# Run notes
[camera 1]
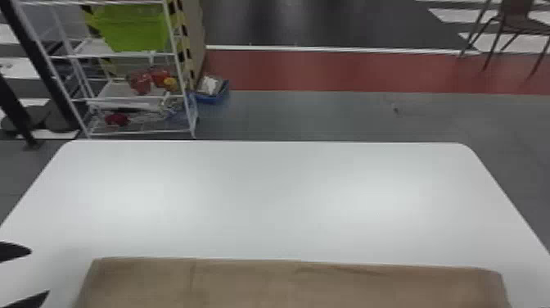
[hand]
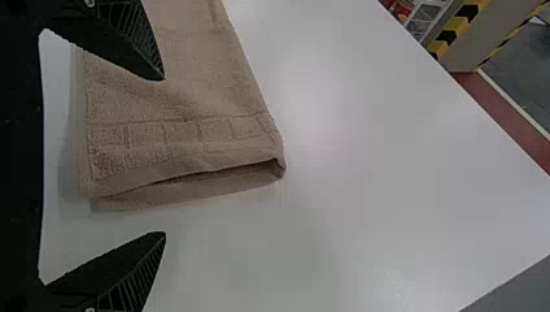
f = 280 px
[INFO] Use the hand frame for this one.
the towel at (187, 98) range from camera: 276 millimetres.
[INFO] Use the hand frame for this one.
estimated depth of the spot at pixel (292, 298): 205 millimetres.
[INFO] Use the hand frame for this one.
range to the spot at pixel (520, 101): 2585 millimetres.
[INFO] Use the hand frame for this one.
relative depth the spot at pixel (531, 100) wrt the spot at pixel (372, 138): 2332 millimetres.
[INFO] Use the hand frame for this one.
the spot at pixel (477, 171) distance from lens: 361 millimetres.
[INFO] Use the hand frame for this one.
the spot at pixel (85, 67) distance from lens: 263 millimetres.
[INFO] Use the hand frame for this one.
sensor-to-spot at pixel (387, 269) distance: 242 millimetres.
